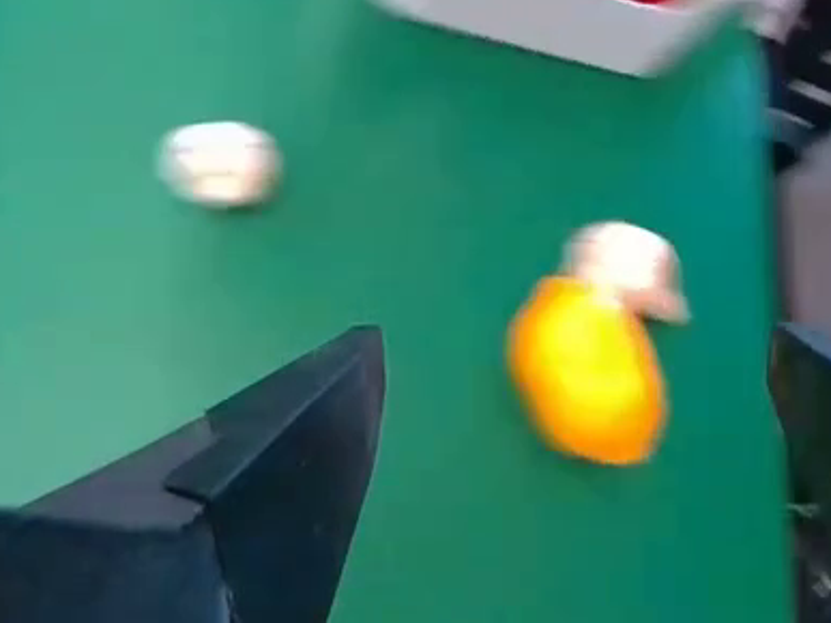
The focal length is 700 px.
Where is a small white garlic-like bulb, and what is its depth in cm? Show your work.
Pixel: (217, 157)
Opposite edges: (220, 123), (220, 207)
Size in pixels = 207 − 123 = 84 px
Actual size ≈ 3.4 cm
Depth = focal length × actual size ÷ size in pixels = 700 × 3.4 ÷ 84 = 28.3 cm
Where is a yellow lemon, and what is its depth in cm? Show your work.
Pixel: (580, 353)
Opposite edges: (587, 282), (587, 458)
Size in pixels = 458 − 282 = 176 px
Actual size ≈ 7.2 cm
Depth = focal length × actual size ÷ size in pixels = 700 × 7.2 ÷ 176 = 28.6 cm
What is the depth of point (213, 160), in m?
0.278
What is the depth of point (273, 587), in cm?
7.2
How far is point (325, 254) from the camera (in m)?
0.304
